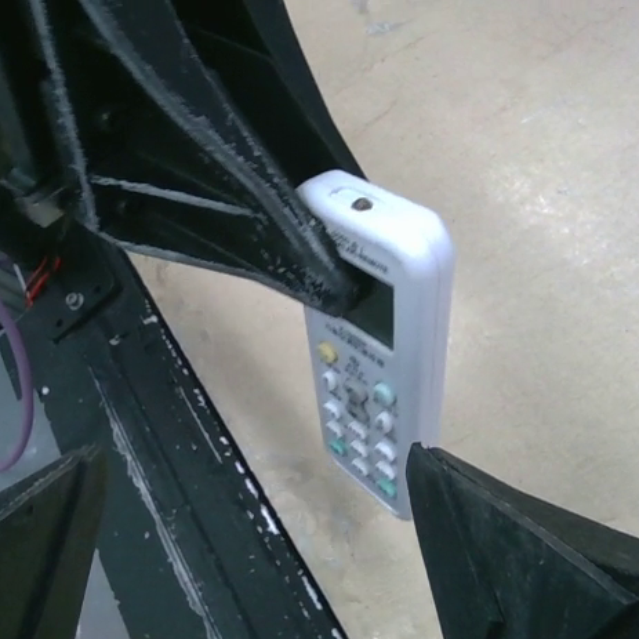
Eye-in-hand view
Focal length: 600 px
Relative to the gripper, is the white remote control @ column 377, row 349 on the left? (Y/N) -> N
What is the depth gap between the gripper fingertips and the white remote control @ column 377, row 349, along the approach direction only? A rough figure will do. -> 0.03 metres
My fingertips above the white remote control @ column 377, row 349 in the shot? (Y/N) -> N
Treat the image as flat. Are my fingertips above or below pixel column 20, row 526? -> above
